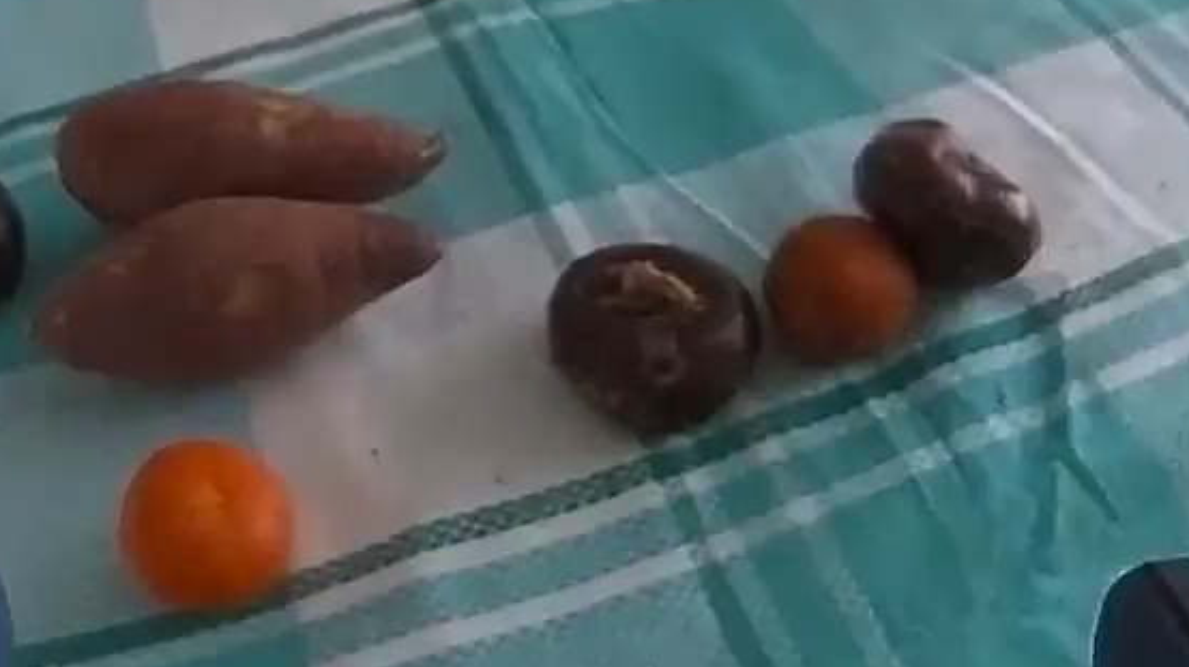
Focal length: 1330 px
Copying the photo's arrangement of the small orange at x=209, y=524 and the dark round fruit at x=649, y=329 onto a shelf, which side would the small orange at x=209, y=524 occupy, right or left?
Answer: Left.
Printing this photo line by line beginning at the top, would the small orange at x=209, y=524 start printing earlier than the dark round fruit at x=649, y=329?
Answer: No.
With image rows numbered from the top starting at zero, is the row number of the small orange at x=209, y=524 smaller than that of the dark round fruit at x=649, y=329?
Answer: No.
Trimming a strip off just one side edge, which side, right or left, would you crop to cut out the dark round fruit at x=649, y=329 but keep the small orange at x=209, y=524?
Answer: Right.
